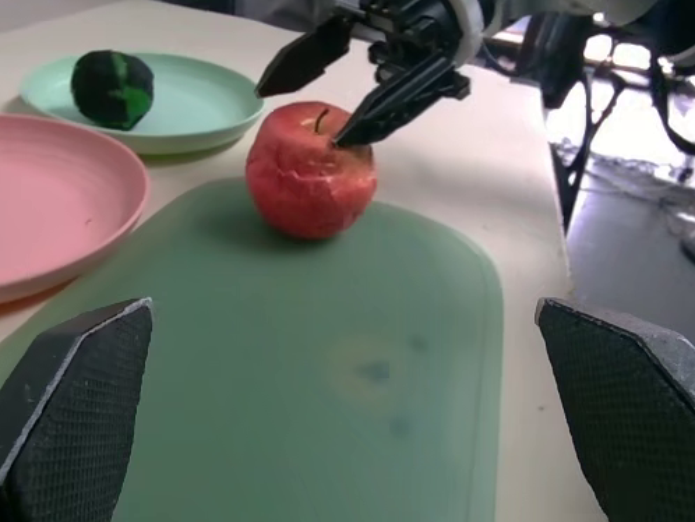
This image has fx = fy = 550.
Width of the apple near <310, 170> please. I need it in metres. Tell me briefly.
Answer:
Best guess: 0.073 m.
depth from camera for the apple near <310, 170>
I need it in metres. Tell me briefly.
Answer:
Estimated at 0.290 m.
